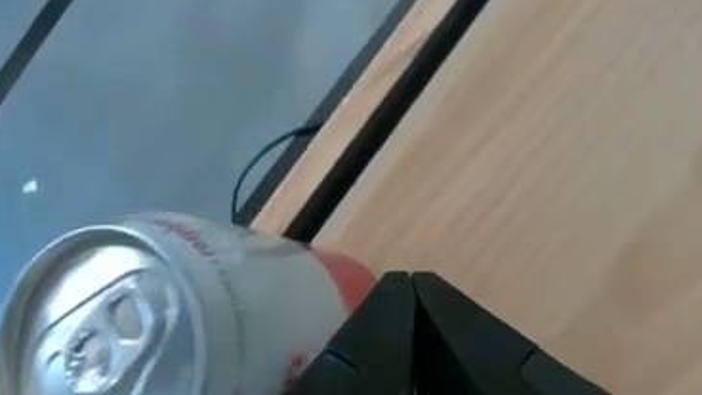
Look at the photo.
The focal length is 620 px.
* **farther from lens, the spot at pixel <430, 111> or the spot at pixel <252, 71>:** the spot at pixel <252, 71>
* **depth reading for the spot at pixel <275, 128>:** 1.25 metres
* **the spot at pixel <233, 176> camera range:** 1.27 metres
